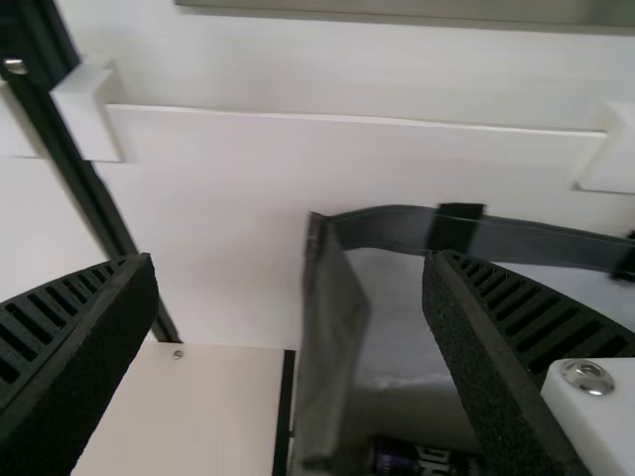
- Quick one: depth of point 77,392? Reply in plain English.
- The camera is 2.9 inches from point 77,392.
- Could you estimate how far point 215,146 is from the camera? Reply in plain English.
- It's roughly 12.6 inches from the lens.
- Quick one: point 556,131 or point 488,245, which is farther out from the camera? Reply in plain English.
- Point 556,131 is the more distant one.
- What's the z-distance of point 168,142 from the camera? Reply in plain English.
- Around 12.6 inches.
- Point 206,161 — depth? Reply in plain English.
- Estimated at 13.1 inches.
